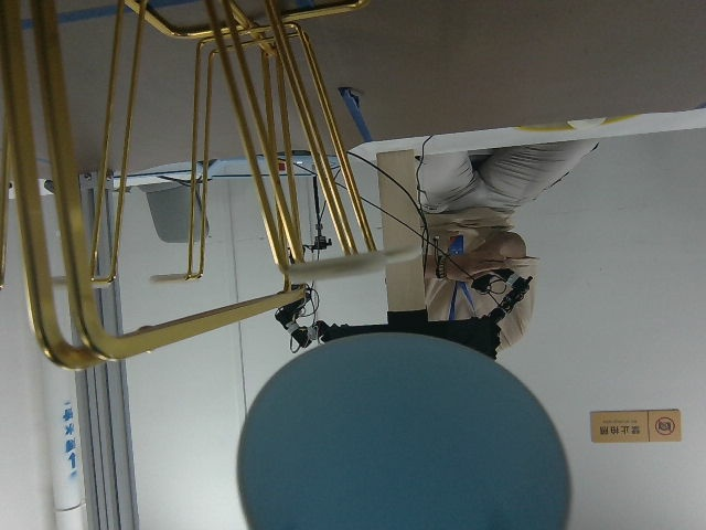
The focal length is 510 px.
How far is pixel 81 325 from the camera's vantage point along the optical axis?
0.117 metres

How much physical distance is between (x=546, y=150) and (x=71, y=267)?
1.546 meters

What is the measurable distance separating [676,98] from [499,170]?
3.441 ft

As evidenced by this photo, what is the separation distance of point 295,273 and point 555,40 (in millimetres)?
343

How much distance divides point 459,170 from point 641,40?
112.9 cm

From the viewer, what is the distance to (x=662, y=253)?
2375 millimetres

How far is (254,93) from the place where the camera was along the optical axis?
15.2 cm

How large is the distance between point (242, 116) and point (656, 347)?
106.32 inches

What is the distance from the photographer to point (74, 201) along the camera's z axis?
117mm

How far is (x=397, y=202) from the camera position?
49.79 inches

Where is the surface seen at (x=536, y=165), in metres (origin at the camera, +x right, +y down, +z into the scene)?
(0.546, -0.303, 1.522)

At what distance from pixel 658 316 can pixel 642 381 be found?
314 mm

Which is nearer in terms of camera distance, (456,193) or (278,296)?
(278,296)

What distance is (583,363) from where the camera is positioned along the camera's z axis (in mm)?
2447

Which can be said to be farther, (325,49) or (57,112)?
(325,49)

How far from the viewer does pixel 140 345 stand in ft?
0.453

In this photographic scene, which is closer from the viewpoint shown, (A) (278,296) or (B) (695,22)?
(A) (278,296)

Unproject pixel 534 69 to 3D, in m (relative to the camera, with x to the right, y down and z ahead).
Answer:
(0.156, -0.170, 0.440)

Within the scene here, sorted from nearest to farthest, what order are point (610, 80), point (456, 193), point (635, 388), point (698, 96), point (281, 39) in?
point (281, 39)
point (610, 80)
point (698, 96)
point (456, 193)
point (635, 388)

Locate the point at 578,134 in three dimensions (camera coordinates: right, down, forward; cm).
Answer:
(53.2, -31.3, 120.6)

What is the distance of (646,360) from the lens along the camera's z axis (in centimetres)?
239.4

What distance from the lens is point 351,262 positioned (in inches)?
5.32

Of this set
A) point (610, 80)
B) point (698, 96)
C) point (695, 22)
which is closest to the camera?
point (695, 22)
